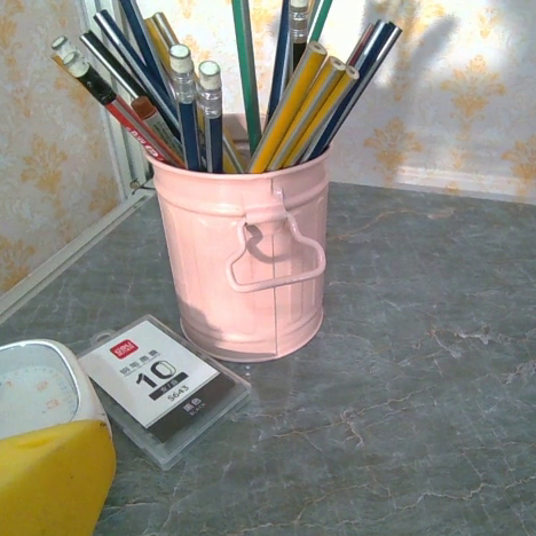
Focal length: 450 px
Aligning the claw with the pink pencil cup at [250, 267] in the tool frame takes 3.8 centimeters left and 2.0 centimeters down.
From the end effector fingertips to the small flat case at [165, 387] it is 15.8 centimeters.
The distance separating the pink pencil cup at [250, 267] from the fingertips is 13.8 centimeters.
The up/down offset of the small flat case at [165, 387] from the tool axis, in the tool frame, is 7.8 centimeters down.
